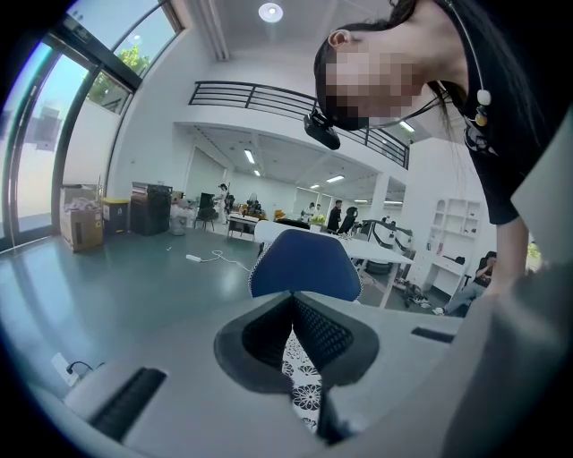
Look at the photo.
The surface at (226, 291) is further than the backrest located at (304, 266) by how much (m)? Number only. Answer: 0.66
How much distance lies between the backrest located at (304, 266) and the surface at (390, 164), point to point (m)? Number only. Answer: 3.91
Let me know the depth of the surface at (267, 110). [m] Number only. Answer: 2.45
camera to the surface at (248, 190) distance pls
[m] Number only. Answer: 6.57
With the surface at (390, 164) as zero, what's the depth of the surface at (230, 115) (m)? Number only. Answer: -0.59
